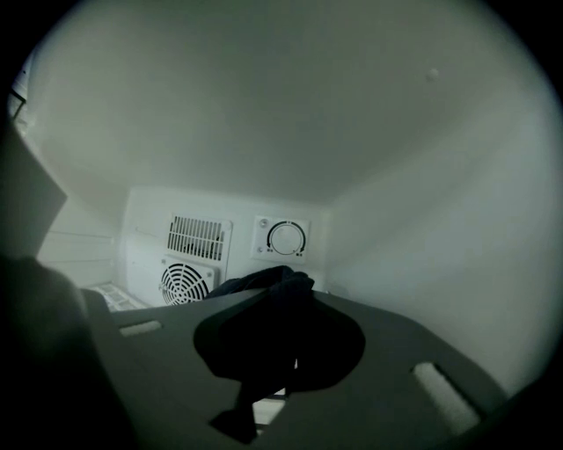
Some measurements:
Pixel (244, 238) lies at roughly 0.154 m from the camera.
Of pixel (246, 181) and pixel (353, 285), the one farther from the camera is pixel (246, 181).
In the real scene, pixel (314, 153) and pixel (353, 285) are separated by 0.096 m, point to point.
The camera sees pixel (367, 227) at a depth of 0.083 m.
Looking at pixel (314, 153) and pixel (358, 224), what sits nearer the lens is pixel (314, 153).
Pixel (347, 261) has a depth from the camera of 0.103 m.
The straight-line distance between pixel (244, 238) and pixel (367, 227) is 0.128 m.
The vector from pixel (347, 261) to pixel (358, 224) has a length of 0.033 m.
